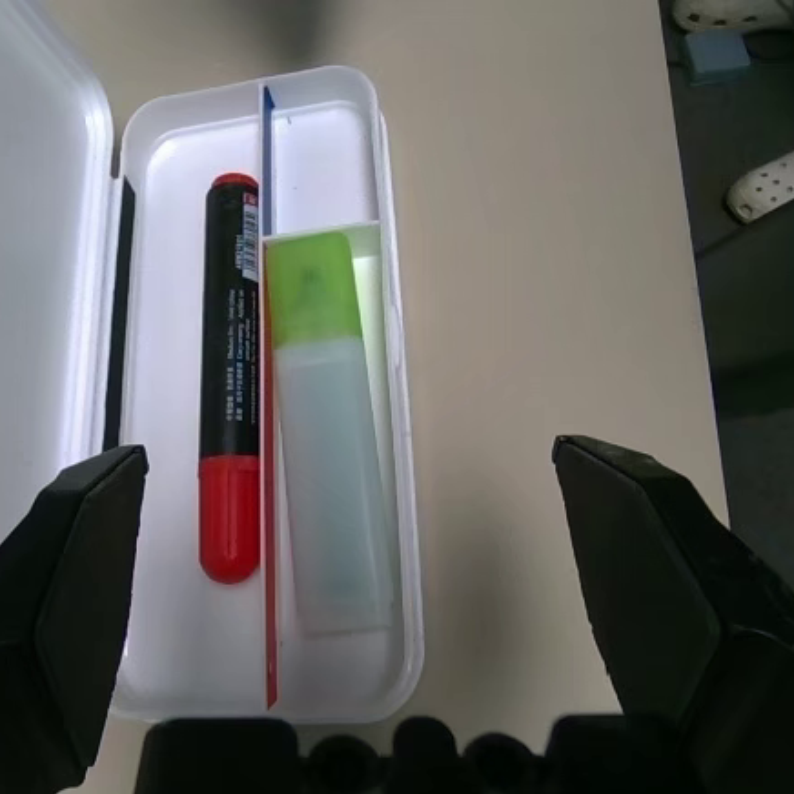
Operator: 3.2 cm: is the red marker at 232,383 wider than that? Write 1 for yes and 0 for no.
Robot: 0
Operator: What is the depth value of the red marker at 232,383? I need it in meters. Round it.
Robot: 0.20 m.
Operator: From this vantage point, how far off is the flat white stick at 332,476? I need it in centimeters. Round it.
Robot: 19 cm.
